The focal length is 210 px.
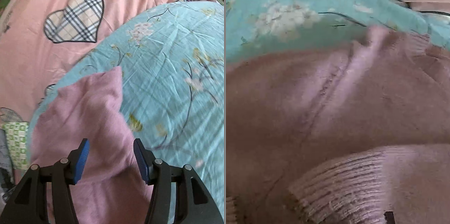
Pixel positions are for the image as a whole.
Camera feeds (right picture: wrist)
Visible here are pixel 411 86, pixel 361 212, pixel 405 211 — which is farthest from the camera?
pixel 411 86

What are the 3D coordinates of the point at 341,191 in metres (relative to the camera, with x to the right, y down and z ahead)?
(0.001, 0.037, 0.096)

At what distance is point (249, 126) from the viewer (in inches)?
7.06

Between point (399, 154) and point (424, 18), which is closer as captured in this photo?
point (399, 154)

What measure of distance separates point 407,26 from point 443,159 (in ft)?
0.718

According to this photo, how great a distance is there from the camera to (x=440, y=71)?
25.4cm

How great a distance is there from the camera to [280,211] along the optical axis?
14.8cm

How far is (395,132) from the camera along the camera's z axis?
0.218 metres

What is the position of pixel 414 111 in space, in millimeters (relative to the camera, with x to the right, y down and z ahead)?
(85, -2, 233)

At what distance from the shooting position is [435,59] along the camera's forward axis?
0.260 metres

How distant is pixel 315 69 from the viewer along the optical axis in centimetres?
20.7

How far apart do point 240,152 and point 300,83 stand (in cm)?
8.2

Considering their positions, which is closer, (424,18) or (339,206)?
(339,206)

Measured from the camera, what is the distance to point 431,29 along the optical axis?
0.304m

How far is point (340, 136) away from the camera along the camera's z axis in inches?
7.95

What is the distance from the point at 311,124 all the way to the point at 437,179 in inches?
5.45

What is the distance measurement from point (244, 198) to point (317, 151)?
0.076m
